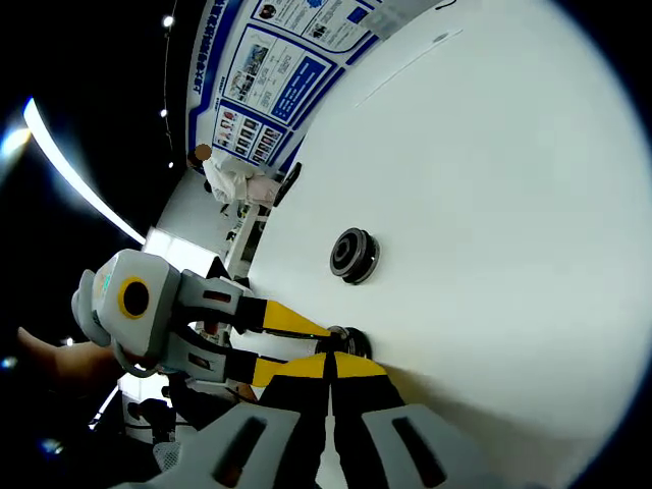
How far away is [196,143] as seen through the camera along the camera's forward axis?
9.486ft

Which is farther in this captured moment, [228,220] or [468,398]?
[228,220]

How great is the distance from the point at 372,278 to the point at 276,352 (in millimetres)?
176

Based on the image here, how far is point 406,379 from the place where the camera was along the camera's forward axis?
0.10 meters

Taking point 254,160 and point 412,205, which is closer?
point 412,205

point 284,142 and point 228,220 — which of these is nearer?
point 284,142

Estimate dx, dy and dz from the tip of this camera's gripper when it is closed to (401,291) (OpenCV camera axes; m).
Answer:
(0.041, -0.037, 0.005)

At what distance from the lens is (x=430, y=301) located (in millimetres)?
109

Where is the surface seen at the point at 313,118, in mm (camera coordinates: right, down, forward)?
(-202, -1615, 2235)

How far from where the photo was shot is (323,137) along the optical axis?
52.8 centimetres

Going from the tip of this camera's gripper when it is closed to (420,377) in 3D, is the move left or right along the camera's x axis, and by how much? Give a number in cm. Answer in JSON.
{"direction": "right", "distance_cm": 4.3}

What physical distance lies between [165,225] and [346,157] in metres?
4.63

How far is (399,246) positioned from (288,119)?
278.1 cm

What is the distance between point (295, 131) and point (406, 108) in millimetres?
2744

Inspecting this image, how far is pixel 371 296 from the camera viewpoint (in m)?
0.15

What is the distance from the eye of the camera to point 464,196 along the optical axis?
0.11 meters

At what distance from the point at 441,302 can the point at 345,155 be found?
0.922ft

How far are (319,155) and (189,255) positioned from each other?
4.22m

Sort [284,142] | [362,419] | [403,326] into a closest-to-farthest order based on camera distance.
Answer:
1. [362,419]
2. [403,326]
3. [284,142]

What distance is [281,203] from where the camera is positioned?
616 millimetres

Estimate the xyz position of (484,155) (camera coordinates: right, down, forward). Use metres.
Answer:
(0.100, -0.063, 0.103)

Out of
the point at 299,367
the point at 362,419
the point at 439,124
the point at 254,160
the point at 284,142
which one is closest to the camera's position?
the point at 362,419

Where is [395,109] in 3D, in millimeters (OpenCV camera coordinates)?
(87, -191, 232)

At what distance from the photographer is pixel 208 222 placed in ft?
12.76

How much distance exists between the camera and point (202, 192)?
12.669 feet

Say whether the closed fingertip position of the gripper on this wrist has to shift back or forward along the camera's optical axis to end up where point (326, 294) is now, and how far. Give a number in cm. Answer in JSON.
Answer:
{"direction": "forward", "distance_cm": 8.0}

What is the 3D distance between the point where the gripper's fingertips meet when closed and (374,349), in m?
0.03
